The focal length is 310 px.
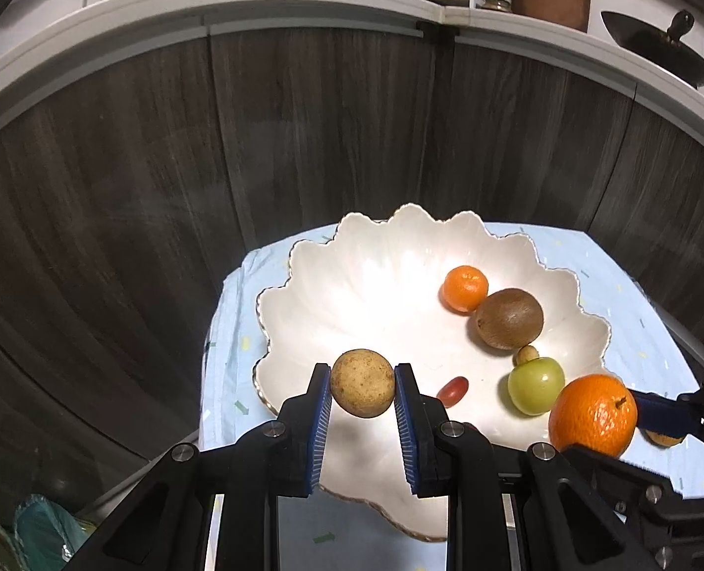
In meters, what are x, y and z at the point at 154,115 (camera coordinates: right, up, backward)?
(-0.211, 0.182, -0.236)

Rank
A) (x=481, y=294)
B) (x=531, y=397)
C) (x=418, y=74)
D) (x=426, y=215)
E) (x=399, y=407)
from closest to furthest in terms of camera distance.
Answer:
1. (x=399, y=407)
2. (x=531, y=397)
3. (x=481, y=294)
4. (x=426, y=215)
5. (x=418, y=74)

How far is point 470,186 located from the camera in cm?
58.2

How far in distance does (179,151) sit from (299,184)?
19.7cm

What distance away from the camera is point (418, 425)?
0.264ft

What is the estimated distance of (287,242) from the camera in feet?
1.191

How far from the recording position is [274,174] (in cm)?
40.0

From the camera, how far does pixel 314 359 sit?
224 mm

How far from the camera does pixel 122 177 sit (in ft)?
0.805

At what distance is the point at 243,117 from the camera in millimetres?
315

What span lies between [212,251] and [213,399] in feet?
0.780

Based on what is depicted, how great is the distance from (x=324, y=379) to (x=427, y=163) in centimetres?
63.5

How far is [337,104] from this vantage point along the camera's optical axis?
0.400 m

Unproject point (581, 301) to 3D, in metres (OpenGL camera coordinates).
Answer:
(0.286, -0.018, -0.300)

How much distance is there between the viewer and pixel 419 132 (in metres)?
0.572

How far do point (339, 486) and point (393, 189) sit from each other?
1.914 feet

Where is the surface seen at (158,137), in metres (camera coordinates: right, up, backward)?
(-0.212, 0.162, -0.253)

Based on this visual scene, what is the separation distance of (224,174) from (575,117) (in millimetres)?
545

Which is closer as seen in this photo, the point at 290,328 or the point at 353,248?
the point at 290,328

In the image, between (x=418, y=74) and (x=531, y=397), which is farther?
(x=418, y=74)

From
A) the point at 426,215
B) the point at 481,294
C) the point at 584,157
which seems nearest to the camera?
the point at 481,294

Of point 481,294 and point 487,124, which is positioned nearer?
point 481,294

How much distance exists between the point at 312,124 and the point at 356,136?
0.098 metres
